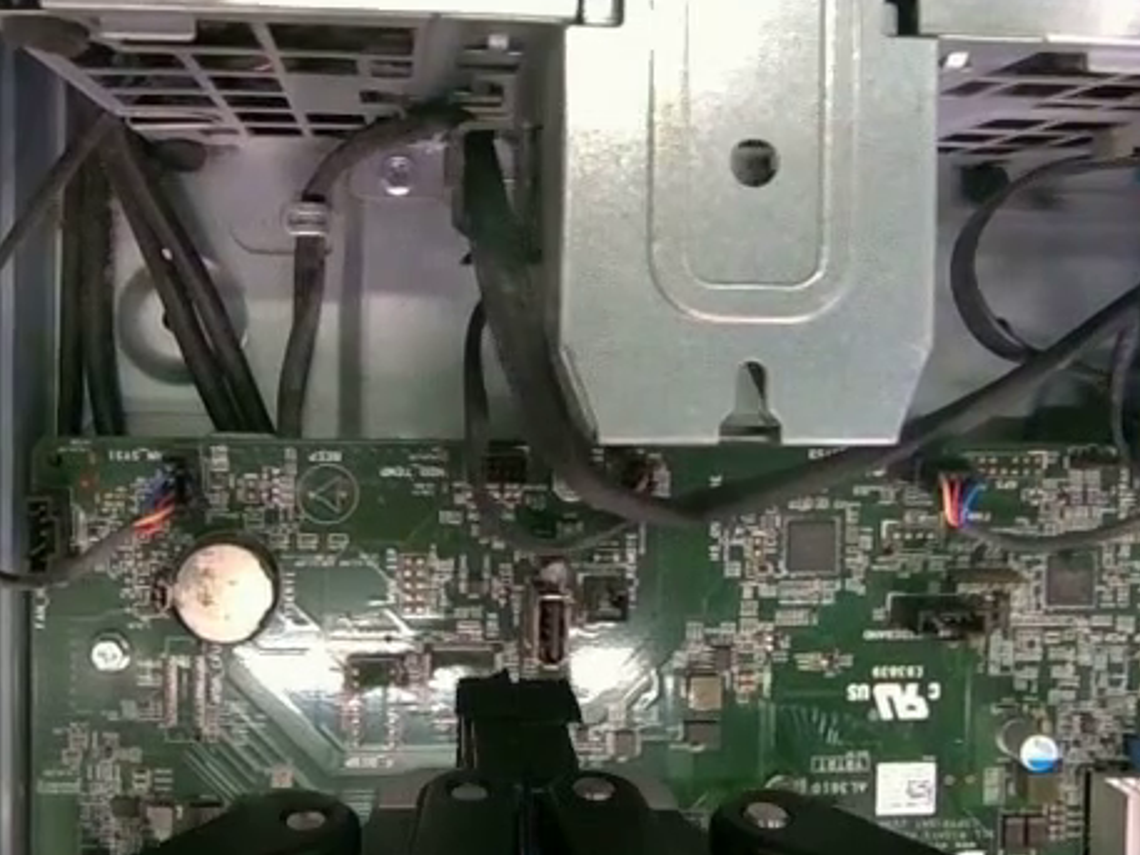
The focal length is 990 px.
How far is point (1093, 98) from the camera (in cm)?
16.2
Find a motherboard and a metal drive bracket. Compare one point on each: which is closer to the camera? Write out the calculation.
Motherboard: pixel (826, 646), depth ≈ 21.1 cm
Metal drive bracket: pixel (744, 153), depth ≈ 12.6 cm
Compare the depths: 12.6 < 21.1
Answer: metal drive bracket
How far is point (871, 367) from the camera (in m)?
0.126
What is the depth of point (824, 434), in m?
0.126
